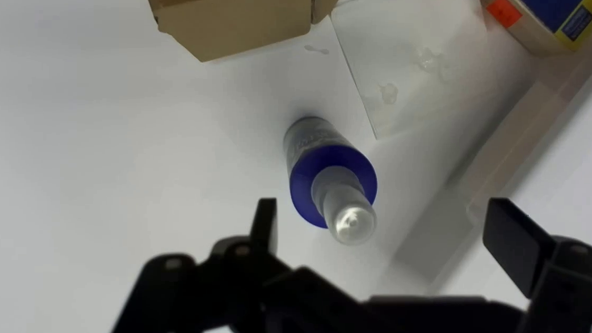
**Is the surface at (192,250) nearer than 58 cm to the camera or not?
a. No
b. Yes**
b. Yes

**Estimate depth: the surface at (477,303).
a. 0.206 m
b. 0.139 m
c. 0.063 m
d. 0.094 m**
d. 0.094 m

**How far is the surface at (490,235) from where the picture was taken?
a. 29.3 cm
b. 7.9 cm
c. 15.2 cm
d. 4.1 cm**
c. 15.2 cm

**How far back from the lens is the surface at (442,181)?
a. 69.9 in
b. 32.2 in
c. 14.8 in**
c. 14.8 in

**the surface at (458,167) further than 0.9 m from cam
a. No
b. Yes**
a. No

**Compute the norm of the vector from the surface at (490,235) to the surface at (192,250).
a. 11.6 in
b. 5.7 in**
a. 11.6 in

